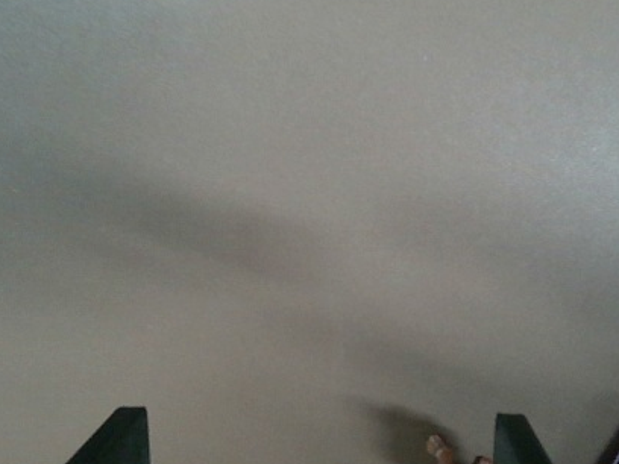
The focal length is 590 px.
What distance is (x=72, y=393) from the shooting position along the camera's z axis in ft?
0.970

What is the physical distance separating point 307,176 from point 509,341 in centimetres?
12.6

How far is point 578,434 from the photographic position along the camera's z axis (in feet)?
0.952

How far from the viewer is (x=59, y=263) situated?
0.282 metres

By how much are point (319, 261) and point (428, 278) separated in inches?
2.05

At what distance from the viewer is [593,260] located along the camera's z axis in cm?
27.0

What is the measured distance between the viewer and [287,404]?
29.2 centimetres

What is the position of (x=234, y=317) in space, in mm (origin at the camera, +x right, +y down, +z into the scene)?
(-35, 41, 284)

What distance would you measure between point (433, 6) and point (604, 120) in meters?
0.093

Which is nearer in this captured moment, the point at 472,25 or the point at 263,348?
the point at 472,25

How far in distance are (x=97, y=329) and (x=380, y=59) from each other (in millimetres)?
182

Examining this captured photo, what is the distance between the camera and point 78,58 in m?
0.263

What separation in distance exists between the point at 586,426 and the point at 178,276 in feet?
0.713

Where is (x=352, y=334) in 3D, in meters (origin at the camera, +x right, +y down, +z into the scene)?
(0.021, 0.049, 0.283)

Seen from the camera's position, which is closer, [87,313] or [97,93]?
[97,93]

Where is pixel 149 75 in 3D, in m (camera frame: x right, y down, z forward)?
(-0.069, -0.069, 0.262)

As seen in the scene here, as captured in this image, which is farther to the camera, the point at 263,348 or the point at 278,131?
the point at 263,348

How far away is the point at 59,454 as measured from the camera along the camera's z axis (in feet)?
0.993

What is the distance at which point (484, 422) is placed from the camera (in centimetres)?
29.0

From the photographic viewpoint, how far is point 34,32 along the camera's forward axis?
0.858 feet

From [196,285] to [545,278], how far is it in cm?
16.5
